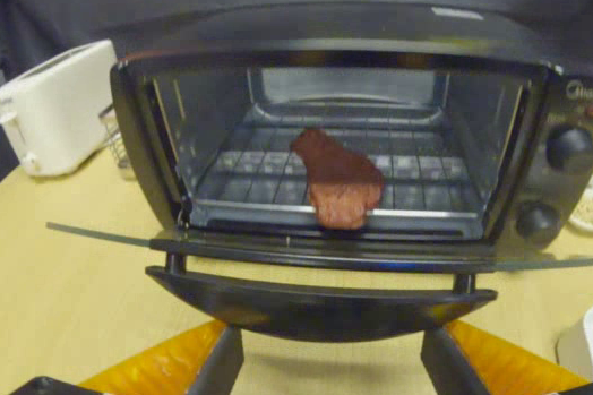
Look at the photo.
Would pulling the white pop-up toaster toward the meat mean dragging it to the right in the image?
Answer:
Yes
Someone named the side of the white pop-up toaster that the meat is on and got it right. Which side did they name, right or left?
Answer:
Right
